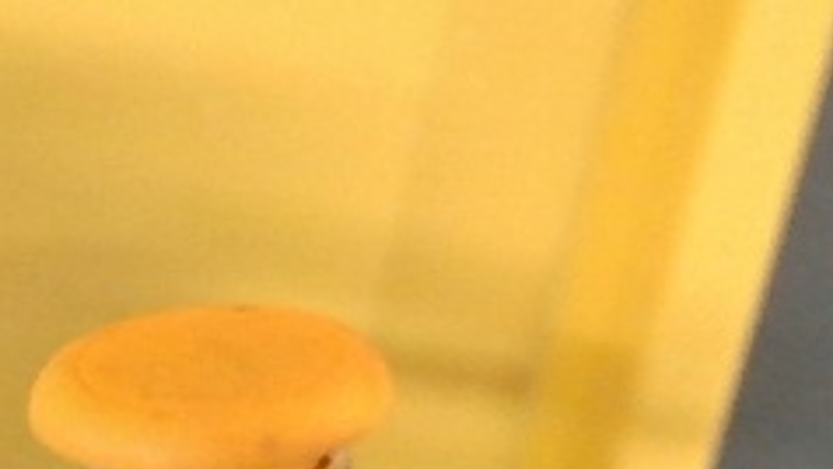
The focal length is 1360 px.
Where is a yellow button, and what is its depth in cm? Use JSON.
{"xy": [208, 421], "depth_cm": 13.5}
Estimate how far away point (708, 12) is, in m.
0.207
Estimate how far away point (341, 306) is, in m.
0.237
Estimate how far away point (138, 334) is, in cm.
15.4
